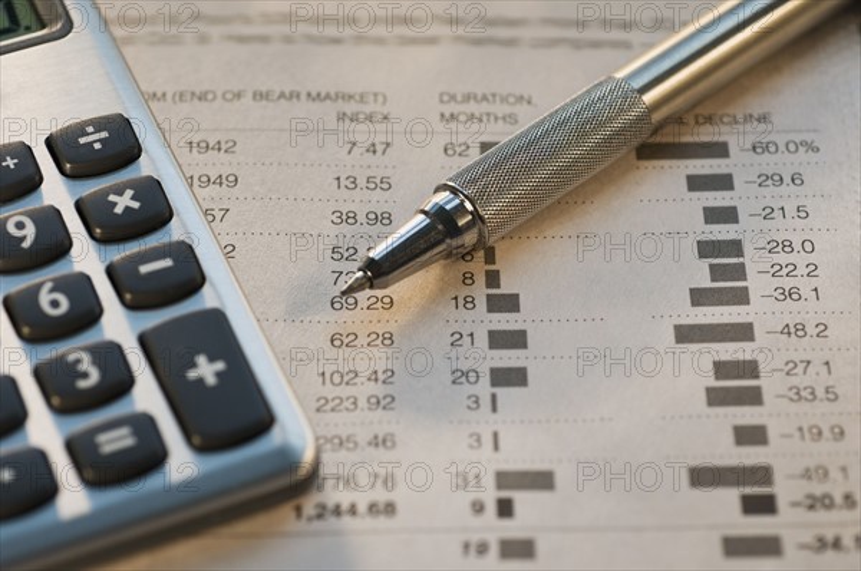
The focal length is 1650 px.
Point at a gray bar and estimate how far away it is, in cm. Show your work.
Pixel: (683, 151)
Edges: (637, 152), (728, 149)
Size in the image = sqrt((728 - 637)**2 + (152 - 149)**2) = 91 px
True size ~ 1.4 cm
Distance = focal length * true size / size in the image = 1650 * 1.4 / 91 = 25.4 cm
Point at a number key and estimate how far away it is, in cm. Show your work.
Pixel: (85, 376)
Edges: (40, 386), (128, 366)
Size in the image = sqrt((128 - 40)**2 + (386 - 366)**2) = 90 px
True size ~ 1.2 cm
Distance = focal length * true size / size in the image = 1650 * 1.2 / 90 = 22.0 cm
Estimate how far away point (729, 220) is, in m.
0.25
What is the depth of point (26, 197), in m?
0.23
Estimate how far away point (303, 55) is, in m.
0.27
